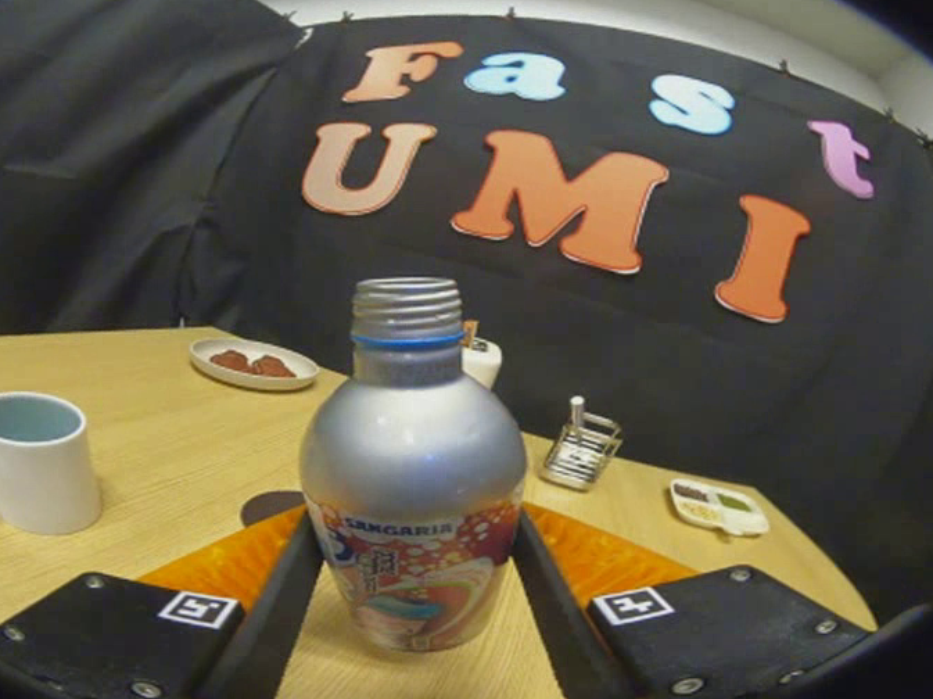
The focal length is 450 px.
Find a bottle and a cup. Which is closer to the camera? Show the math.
Bottle: pixel (412, 487), depth ≈ 10.2 cm
Cup: pixel (35, 459), depth ≈ 19.5 cm
Depths: 10.2 < 19.5
Closer to the camera: bottle
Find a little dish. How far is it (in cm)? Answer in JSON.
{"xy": [718, 508], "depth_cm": 51.8}
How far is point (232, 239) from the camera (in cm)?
108.9
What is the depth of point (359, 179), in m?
0.99
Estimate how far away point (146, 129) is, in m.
0.77
